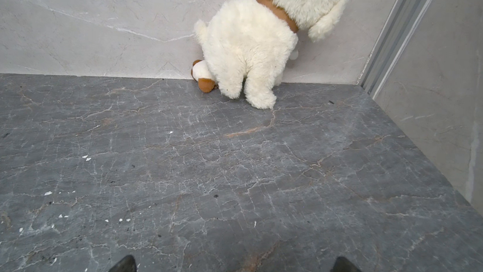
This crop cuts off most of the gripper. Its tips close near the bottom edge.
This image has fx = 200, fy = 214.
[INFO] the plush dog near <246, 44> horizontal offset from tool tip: 0.010 meters right
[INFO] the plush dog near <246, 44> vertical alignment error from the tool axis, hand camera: 0.089 meters up
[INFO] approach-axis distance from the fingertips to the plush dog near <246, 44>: 0.259 meters
